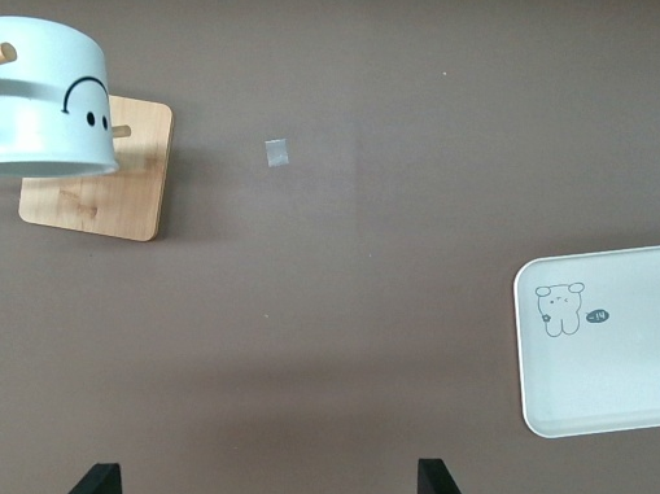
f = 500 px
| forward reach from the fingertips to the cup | 15 centimetres |
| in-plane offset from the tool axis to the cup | 15 centimetres left, 15 centimetres up |
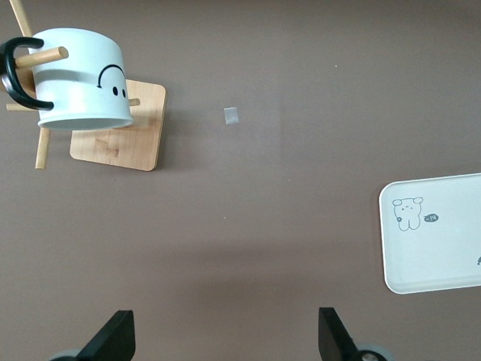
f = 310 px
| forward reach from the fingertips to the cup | 15 centimetres |
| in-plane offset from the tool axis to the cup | 15 centimetres left, 15 centimetres up |
